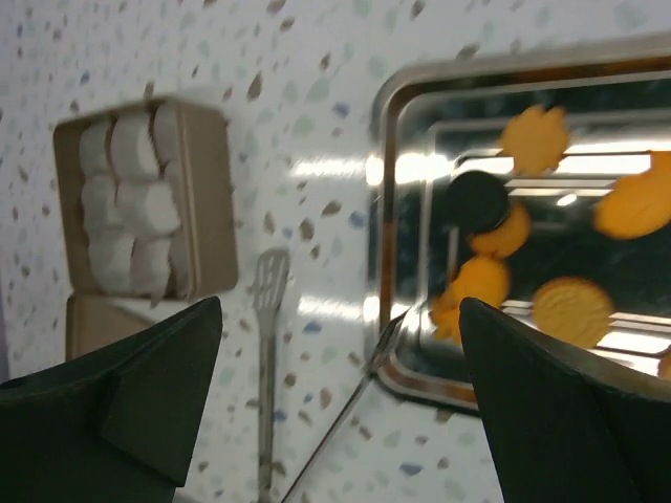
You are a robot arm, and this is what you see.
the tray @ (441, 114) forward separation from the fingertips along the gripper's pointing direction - 193 millimetres.
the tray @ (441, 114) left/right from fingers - Right 73 millimetres.
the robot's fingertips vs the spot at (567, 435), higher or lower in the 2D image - Higher.
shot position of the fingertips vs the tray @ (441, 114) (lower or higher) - Lower.
